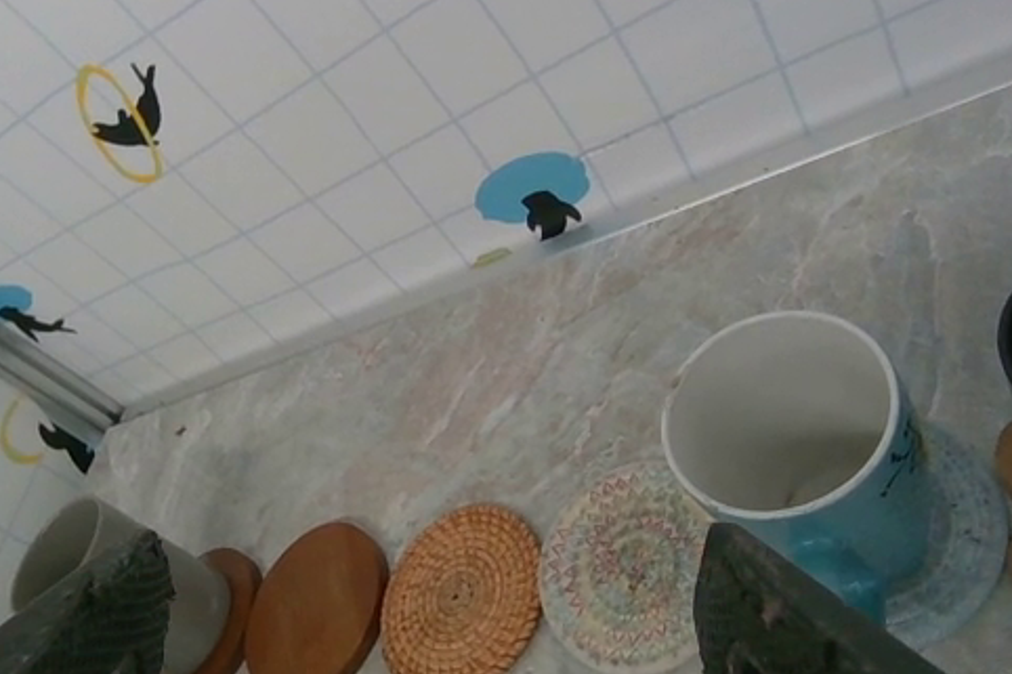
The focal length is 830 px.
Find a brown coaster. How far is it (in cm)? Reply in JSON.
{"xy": [460, 601], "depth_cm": 44.7}
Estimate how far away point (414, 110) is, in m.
0.58
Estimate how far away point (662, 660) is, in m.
0.36
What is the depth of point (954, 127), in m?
0.45
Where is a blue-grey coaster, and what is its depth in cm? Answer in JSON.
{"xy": [937, 601], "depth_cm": 31.0}
